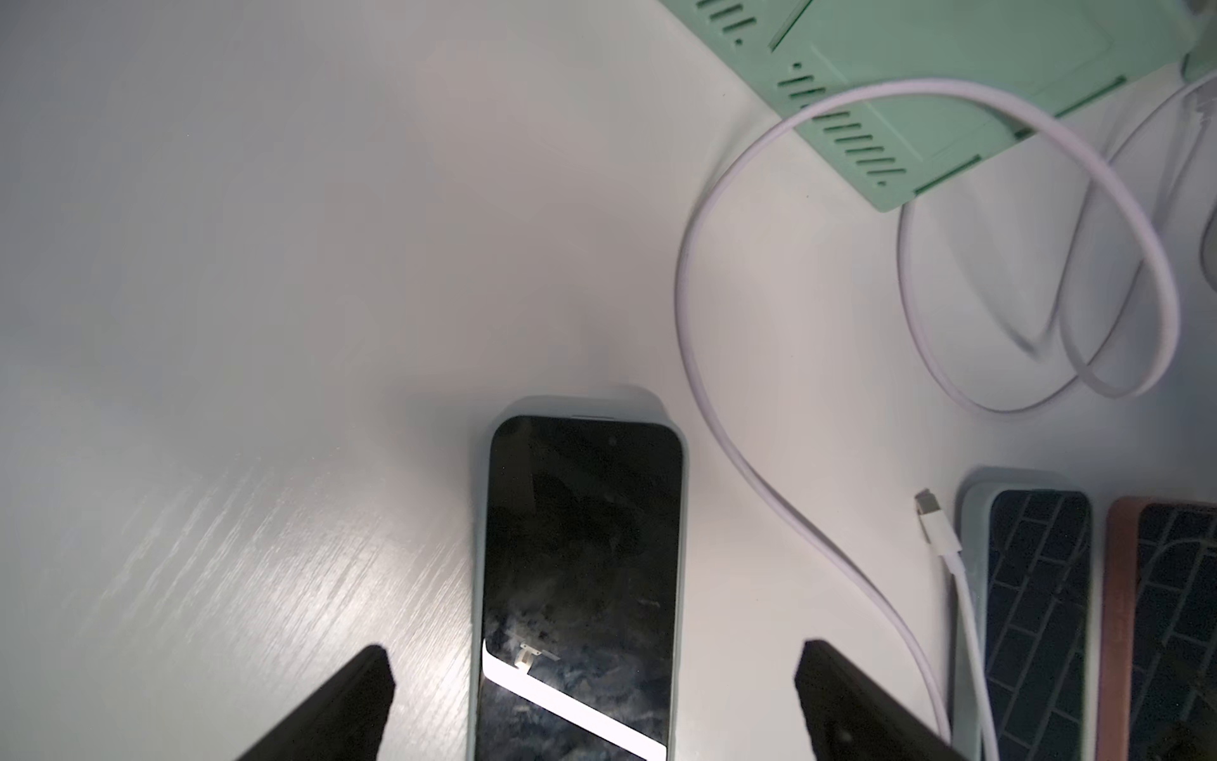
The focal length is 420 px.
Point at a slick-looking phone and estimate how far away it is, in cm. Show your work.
Position in the image: (584, 527)
Edge pixels: (474, 577), (683, 585)
Apparent size = √((683 − 474)² + (585 − 577)²) = 209 px
Physical size ≈ 7.5 cm
Distance = focal length × physical size / apparent size = 420 × 7.5 / 209 = 15.1 cm
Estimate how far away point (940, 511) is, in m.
0.192
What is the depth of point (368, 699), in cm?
7.7
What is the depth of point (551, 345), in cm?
15.5
